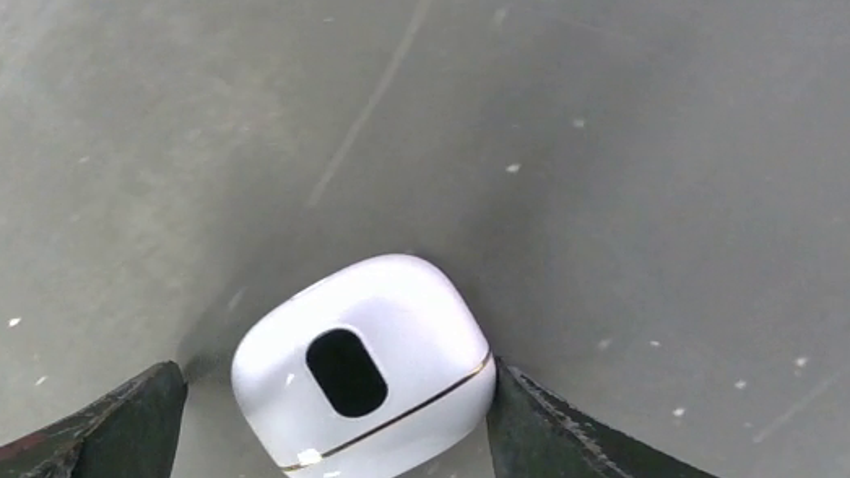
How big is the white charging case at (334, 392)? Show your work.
Actual span ≈ 5.0 cm
Edge pixels: (258, 436), (470, 315)
Apparent span = √((470 − 258)² + (436 − 315)²) = 244 px
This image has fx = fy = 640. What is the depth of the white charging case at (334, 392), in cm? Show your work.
Depth = focal length × actual span ÷ apparent span = 640 × 5.0 ÷ 244 = 13.1 cm
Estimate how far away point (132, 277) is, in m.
0.148
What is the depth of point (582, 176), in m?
0.139
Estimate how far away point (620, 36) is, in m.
0.131
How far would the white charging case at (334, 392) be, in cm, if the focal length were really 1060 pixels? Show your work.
Depth = focal length × actual span ÷ apparent span = 1060 × 5.0 ÷ 244 = 21.7 cm
